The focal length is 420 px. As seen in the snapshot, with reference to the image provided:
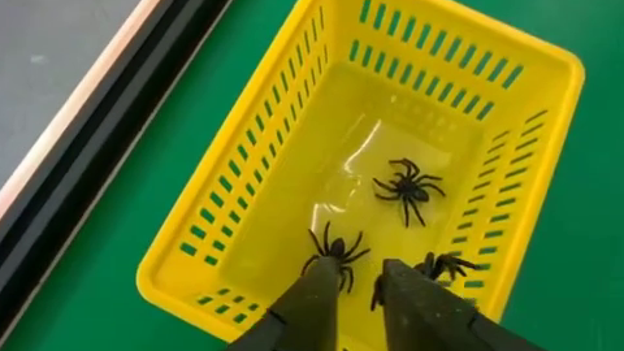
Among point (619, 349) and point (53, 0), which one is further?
point (53, 0)

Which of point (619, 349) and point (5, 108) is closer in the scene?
point (619, 349)

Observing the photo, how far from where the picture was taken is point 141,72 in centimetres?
20.7

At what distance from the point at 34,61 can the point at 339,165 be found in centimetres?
101.2

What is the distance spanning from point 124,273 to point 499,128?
0.614ft

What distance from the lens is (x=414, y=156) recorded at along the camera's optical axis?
20.6cm

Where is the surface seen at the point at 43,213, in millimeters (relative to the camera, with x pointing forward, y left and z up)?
(186, 118, -17)

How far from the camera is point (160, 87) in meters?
0.214

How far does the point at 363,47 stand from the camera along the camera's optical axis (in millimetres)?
204

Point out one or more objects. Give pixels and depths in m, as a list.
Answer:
- yellow basket (239, 187): 0.174 m

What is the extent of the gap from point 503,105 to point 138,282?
16.8 cm

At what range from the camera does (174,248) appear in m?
0.145

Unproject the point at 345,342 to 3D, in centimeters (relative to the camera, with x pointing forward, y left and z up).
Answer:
(17.6, -1.4, -7.2)

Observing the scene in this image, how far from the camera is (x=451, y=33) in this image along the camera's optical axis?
6.92 inches

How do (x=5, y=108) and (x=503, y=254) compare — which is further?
(x=5, y=108)

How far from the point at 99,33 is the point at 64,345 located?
0.979 metres

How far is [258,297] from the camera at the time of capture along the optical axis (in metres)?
0.183

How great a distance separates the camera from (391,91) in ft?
0.704
